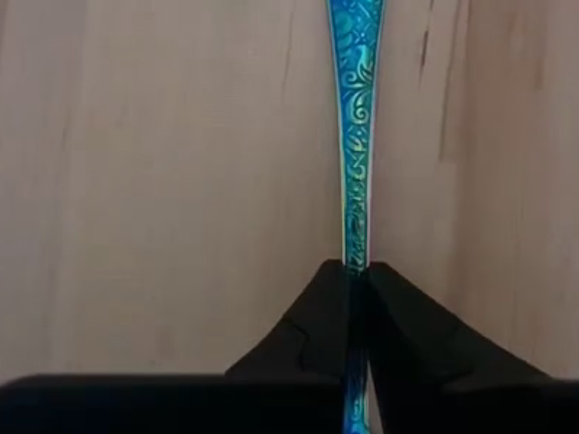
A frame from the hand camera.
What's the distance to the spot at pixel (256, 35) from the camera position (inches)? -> Approximately 4.3 inches
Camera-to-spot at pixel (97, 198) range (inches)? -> Approximately 4.4 inches
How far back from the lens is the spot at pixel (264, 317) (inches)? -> Approximately 4.3 inches
